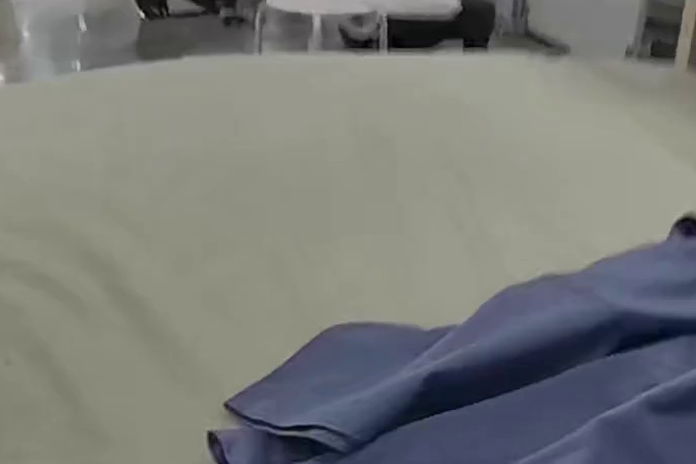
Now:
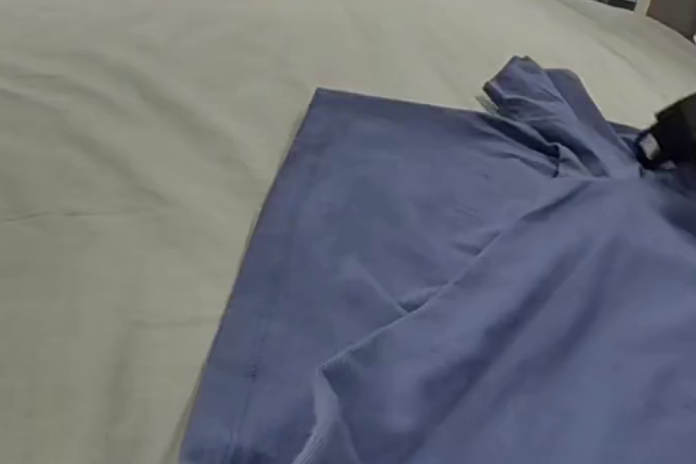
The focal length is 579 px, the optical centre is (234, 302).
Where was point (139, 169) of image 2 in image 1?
[94, 391]
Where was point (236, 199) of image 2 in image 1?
[188, 429]
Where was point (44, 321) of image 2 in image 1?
out of view
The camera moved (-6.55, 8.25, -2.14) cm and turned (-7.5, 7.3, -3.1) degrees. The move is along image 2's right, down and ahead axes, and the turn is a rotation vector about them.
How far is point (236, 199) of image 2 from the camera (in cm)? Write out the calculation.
Match in image 1: (188, 429)
Lens distortion: small
With the camera's turn undone = (188, 429) rotated by (7.5, -7.3, 3.1) degrees = (109, 348)
Parallax in y = 348 − 199 = 149 px
Pixels from centre = 348 − 302 = 46 px
Depth = (focal length × move down − pixels from centre × move ahead) ÷ parallax = (579 × 8.25 − 46 × (-2.14)) ÷ 149 = (4776.75 − (-98.44)) ÷ 149 = 4875.19 ÷ 149 = 32.7 cm
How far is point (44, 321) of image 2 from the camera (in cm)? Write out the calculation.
Match in image 1: out of view, so can't triangulate
Depth by eye ≈ 24.4 cm
